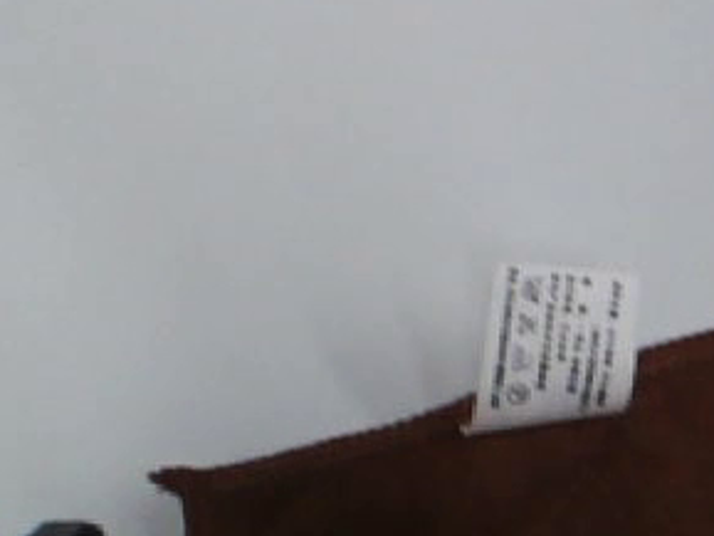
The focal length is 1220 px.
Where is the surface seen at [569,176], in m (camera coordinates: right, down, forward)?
(0.045, -0.019, 0.257)

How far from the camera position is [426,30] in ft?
0.931

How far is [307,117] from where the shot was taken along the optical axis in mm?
271

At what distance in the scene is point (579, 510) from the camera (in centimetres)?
21.7

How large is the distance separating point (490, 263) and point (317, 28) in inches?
3.03

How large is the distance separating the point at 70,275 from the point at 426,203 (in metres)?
0.074

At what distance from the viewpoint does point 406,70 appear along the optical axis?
277 mm

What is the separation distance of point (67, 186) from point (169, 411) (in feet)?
0.199

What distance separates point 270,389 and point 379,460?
26 mm

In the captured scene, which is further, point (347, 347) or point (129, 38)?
point (129, 38)

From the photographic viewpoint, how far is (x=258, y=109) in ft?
0.897

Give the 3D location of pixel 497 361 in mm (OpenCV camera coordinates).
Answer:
(27, 18, 232)

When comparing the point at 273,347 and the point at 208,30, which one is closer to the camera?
the point at 273,347

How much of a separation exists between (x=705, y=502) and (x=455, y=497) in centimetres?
4.5

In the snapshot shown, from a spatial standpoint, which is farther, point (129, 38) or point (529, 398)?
point (129, 38)

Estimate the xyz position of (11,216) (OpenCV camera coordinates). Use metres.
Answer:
(-0.072, -0.011, 0.260)

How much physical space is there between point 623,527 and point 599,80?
106 mm

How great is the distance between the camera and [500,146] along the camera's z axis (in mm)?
263

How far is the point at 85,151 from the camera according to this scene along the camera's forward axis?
269 millimetres

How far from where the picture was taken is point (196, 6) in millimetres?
292

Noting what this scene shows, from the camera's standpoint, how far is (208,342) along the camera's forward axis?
0.787 ft
